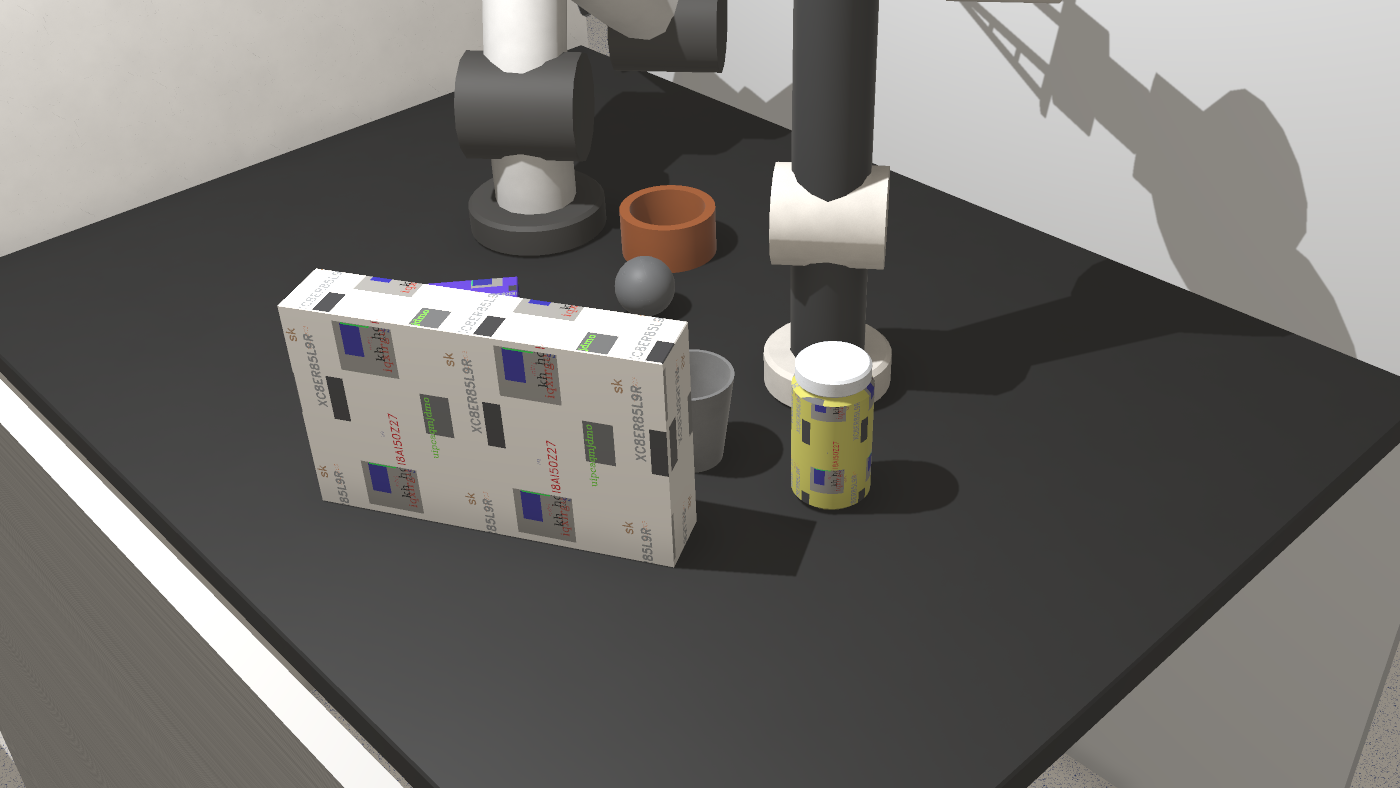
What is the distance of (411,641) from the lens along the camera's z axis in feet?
3.38

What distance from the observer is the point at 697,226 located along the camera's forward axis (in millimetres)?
1421

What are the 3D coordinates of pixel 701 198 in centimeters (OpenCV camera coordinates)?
(0.2, -19.7, 146.4)

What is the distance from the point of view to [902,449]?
1.19 metres

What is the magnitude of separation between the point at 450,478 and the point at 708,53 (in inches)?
25.42

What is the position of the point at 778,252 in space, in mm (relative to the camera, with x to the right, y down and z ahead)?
(63, -113, 1167)

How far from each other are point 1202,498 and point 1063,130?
52.3cm

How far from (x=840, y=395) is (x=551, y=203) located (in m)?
0.52

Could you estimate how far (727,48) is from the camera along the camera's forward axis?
1848 mm

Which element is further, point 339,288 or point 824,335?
point 824,335

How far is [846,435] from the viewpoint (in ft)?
3.56

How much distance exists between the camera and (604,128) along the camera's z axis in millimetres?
1719

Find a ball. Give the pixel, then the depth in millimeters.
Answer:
(644,286), 1336 millimeters

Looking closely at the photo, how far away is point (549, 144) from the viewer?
141.6 centimetres

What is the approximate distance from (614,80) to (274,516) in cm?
87.4

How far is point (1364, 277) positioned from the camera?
1.33 m

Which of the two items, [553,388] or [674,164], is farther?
[674,164]

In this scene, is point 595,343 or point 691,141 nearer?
point 595,343
